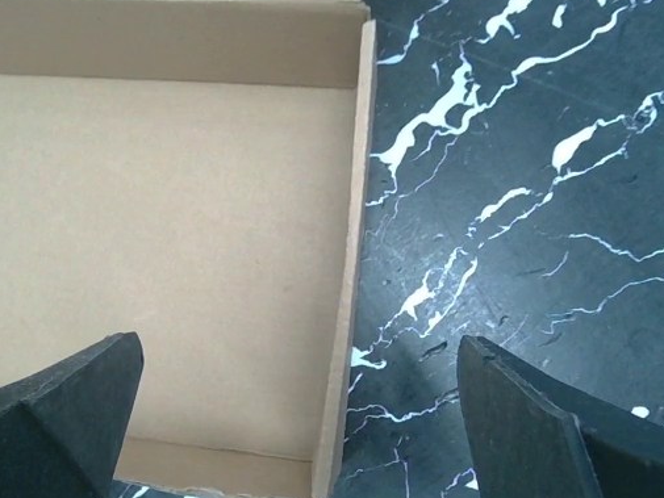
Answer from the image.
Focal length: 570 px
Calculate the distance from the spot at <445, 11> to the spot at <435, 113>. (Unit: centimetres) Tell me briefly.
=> A string stretched from the spot at <445, 11> to the spot at <435, 113> would measure 5.2cm.
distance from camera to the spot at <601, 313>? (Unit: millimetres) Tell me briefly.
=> From the lens, the spot at <601, 313> is about 256mm away.
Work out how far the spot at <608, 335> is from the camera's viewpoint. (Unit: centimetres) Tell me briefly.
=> The camera is separated from the spot at <608, 335> by 25.5cm.
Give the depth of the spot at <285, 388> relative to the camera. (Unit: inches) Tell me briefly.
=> Measured from the camera, the spot at <285, 388> is 10.4in away.
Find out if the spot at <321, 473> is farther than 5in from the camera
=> Yes
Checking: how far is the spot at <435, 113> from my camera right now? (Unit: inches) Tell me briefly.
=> From where the picture was taken, the spot at <435, 113> is about 10.9in away.
